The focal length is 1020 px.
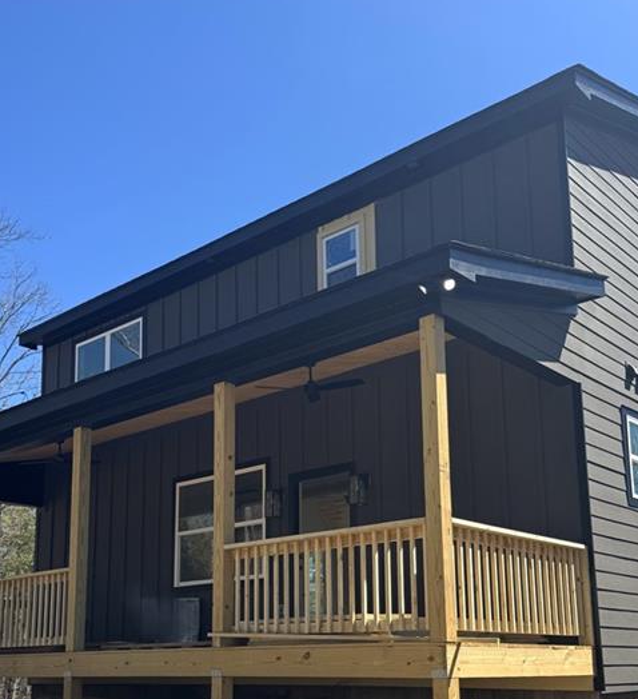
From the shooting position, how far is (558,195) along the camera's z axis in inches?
410

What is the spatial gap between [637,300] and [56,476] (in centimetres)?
929

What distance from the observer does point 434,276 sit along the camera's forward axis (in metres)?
7.86

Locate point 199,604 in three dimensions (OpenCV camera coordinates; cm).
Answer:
(-150, 321, 1271)

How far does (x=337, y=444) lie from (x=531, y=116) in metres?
4.13

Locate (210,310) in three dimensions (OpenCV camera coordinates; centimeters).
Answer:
(-152, -55, 1434)

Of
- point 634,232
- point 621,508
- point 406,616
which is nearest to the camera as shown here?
point 406,616

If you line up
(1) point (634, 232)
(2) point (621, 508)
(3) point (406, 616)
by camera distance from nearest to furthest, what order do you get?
1. (3) point (406, 616)
2. (2) point (621, 508)
3. (1) point (634, 232)

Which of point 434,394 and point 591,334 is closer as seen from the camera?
point 434,394

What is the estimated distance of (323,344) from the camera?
8.92 meters

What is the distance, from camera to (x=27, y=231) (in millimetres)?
26642

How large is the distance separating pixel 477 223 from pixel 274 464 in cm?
374

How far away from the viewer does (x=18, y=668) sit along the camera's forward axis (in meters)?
11.3

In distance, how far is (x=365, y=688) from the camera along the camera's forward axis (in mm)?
10552

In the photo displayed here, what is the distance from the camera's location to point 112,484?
14.7 meters

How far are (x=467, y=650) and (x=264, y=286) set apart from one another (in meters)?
7.14

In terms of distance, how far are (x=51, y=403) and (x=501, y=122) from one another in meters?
5.88

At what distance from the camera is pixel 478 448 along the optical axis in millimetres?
10309

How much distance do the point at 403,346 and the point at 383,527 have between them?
2.42 metres

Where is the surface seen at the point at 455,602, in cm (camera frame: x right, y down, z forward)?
(102, 188, 758)

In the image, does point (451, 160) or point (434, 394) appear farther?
point (451, 160)

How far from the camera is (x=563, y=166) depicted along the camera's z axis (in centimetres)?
1046

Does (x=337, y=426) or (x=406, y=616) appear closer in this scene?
(x=406, y=616)
